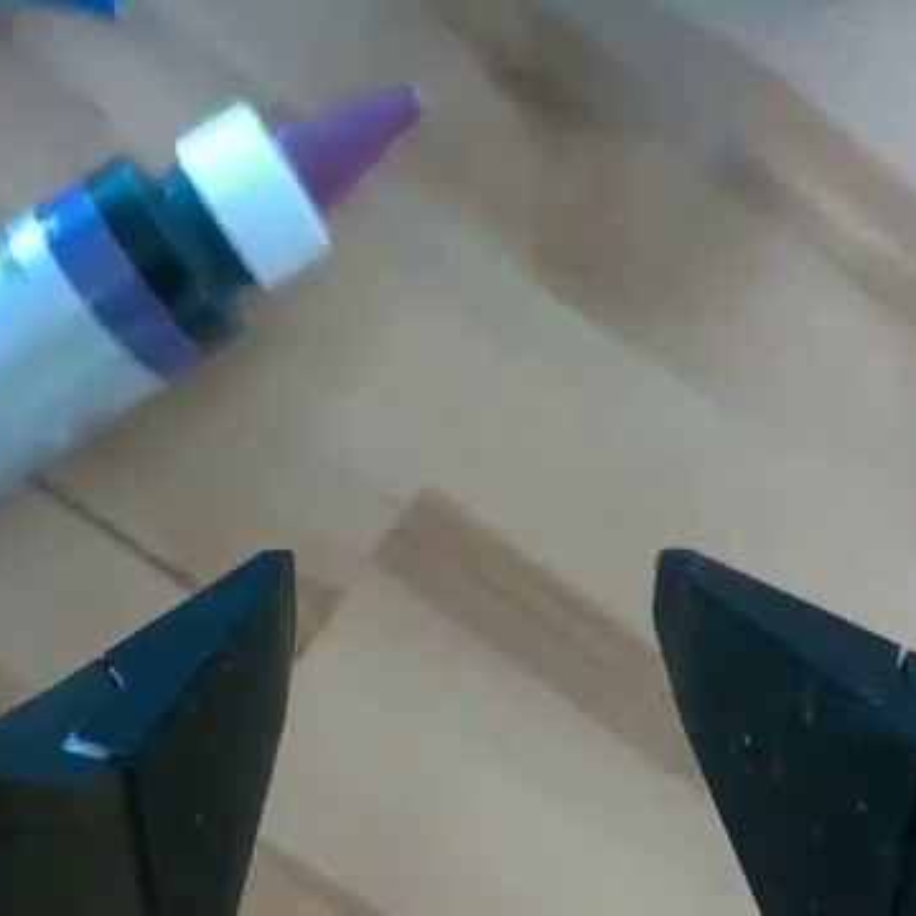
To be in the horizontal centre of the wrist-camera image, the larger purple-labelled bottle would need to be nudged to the right.
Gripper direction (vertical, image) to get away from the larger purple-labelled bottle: down.
